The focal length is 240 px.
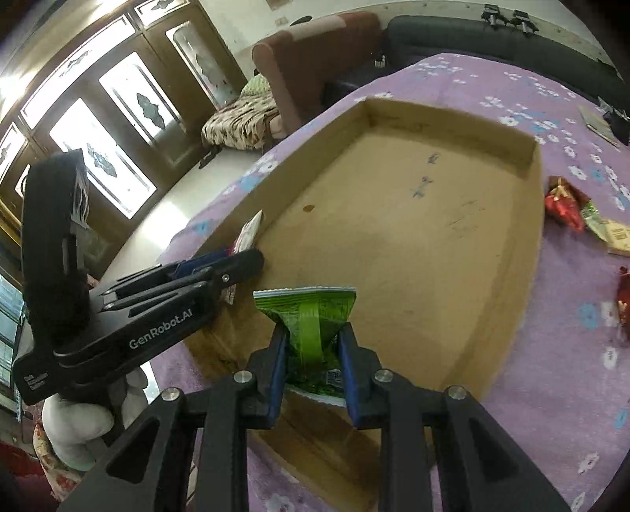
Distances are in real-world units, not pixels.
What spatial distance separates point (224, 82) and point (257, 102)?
3.951ft

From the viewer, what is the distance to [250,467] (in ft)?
0.362

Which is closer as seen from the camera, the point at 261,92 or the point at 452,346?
the point at 452,346

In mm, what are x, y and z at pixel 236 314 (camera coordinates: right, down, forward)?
(-59, 37, 177)

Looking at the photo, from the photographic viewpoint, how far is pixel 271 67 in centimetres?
89.1

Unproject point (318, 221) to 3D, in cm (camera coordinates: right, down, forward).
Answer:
(0.4, -3.7, 19.7)

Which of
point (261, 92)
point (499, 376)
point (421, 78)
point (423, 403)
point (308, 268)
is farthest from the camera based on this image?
point (261, 92)

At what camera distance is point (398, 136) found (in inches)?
8.93

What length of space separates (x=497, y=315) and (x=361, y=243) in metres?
0.107

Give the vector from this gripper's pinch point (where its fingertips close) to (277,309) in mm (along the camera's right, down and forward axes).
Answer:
(-17, -17, -22)

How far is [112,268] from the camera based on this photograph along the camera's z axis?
7.091 ft

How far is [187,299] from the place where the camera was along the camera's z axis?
97mm

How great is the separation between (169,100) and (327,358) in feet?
10.235

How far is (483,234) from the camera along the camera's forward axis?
14.1cm

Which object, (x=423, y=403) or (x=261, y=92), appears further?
(x=261, y=92)

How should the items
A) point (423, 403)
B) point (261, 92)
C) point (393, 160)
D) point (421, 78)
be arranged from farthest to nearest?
point (261, 92) > point (421, 78) > point (393, 160) > point (423, 403)

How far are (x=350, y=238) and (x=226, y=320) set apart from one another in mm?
115

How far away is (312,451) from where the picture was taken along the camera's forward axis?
0.356ft

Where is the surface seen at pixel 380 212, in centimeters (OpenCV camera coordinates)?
(5.2, -4.2, 18.0)

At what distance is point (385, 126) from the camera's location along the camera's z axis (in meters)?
0.240

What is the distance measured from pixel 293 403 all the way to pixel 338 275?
8.9 cm

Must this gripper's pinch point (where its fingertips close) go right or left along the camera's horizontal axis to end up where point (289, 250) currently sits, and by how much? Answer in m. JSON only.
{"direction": "left", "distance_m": 0.020}

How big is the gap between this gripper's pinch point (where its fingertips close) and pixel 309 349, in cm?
3.1

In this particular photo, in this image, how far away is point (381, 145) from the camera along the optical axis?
227 millimetres

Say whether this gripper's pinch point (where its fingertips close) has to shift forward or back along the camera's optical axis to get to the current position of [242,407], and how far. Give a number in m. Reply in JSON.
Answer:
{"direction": "back", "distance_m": 0.063}

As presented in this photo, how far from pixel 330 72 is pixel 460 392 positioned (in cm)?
150.0

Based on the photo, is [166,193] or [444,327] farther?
[166,193]
